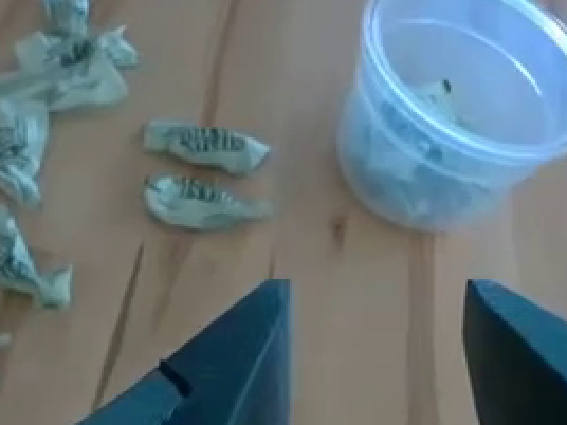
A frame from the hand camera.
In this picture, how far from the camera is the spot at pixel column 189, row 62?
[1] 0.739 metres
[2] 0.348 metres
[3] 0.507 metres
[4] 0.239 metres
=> [2] 0.348 metres
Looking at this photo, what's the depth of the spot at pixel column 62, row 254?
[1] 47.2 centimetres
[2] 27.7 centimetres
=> [2] 27.7 centimetres
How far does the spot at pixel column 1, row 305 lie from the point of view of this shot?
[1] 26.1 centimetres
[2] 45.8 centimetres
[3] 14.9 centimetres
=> [1] 26.1 centimetres
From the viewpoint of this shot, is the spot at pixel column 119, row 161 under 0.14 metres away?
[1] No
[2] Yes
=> [1] No
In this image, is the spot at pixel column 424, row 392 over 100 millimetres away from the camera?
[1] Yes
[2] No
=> [1] Yes
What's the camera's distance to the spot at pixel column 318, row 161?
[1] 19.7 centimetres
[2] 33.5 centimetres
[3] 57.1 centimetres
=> [2] 33.5 centimetres
